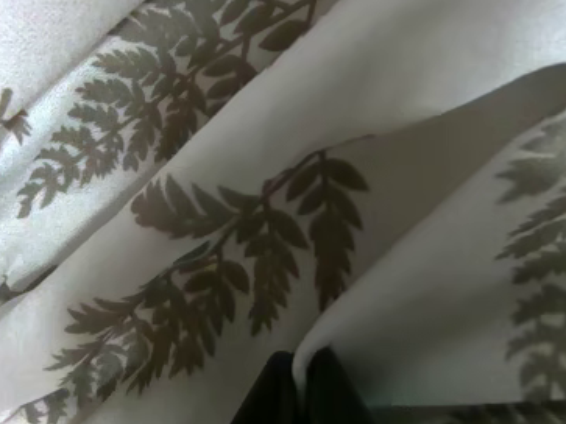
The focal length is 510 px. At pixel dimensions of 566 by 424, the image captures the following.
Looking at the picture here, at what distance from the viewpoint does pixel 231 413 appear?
0.100 metres

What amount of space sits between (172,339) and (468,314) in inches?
2.16

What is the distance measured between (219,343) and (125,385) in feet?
0.079

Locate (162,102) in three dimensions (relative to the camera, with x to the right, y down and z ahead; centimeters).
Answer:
(-2.3, -2.1, 9.7)

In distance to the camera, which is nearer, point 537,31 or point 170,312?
point 537,31

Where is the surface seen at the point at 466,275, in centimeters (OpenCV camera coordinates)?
(2.9, 1.0, 8.0)

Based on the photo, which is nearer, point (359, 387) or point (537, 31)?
point (537, 31)

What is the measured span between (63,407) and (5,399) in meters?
0.012

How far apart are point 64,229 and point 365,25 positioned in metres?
0.072

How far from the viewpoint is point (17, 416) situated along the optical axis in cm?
11.4

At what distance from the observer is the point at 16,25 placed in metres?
0.087

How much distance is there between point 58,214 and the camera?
0.104 m

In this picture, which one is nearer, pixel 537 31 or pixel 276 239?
pixel 537 31

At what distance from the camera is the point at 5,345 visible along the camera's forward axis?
10.4 cm

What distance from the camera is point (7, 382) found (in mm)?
107

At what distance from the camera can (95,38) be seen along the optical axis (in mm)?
95

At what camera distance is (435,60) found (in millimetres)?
74

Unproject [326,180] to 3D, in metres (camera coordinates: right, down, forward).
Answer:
(0.008, -0.006, 0.086)

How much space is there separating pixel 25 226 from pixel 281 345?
0.059m

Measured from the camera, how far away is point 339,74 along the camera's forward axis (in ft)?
0.246
